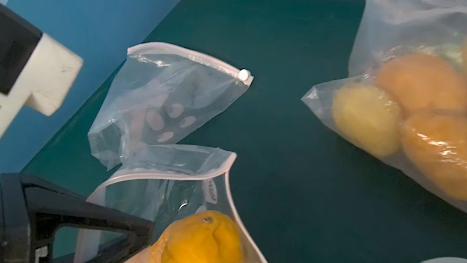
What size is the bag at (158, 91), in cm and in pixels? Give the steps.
Actual span: about 22.0 cm
Edge pixels: (89, 140), (210, 56)
Span in the image = sqrt((210 - 89)^2 + (140 - 56)^2) = 147 px
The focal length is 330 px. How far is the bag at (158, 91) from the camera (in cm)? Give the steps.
Depth = focal length * actual span / span in the image = 330 * 22.0 / 147 = 49.4 cm
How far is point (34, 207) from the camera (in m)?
0.159
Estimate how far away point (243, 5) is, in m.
0.625
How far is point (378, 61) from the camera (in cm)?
36.3
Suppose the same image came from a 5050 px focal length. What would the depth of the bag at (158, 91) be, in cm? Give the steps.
Depth = focal length * actual span / span in the image = 5050 * 22.0 / 147 = 755.8 cm
